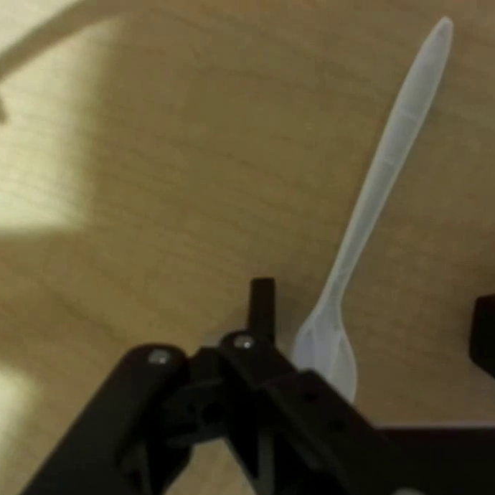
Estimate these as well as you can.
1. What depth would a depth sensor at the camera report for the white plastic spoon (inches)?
approximately 6.5 inches
